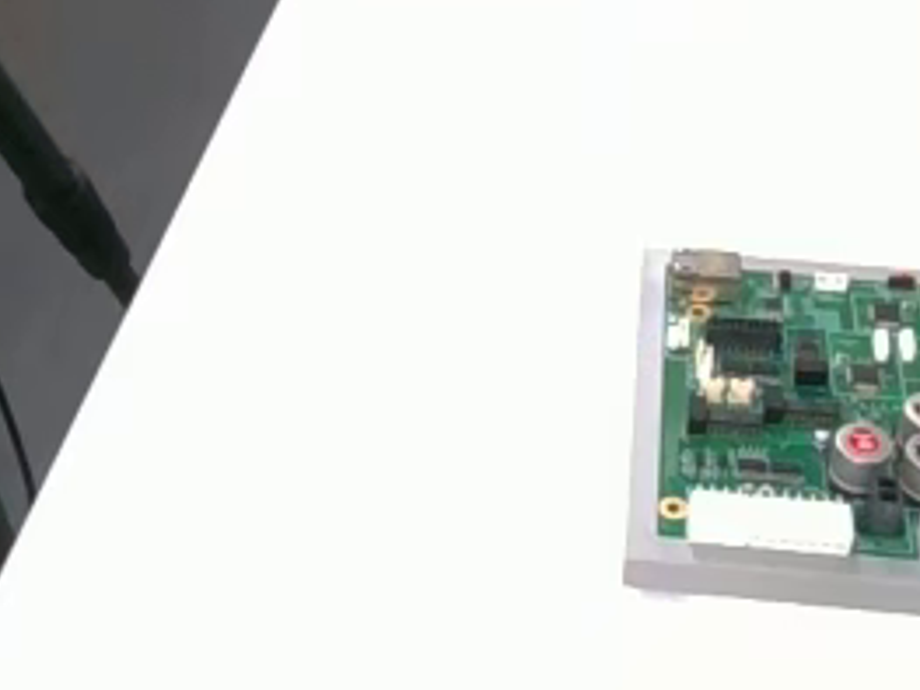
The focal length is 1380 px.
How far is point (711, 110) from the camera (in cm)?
90.1
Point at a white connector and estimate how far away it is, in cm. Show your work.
Pixel: (708, 513)
Edge pixels: (691, 515), (851, 529)
Size in the image = √((851 − 691)² + (529 − 515)²) = 161 px
Real size ≈ 5.2 cm
Distance = focal length × real size ÷ size in the image = 1380 × 5.2 ÷ 161 = 44.6 cm
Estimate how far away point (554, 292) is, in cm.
76.7
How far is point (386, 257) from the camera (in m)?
0.79
